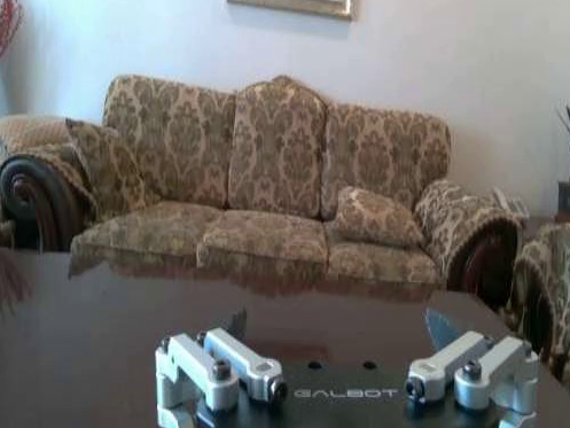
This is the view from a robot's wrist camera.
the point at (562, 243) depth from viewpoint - 1.34m
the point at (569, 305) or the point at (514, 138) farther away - The point at (514, 138)
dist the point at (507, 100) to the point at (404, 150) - 0.88m
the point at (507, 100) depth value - 2.37m
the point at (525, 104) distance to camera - 2.37m
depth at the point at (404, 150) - 2.14m
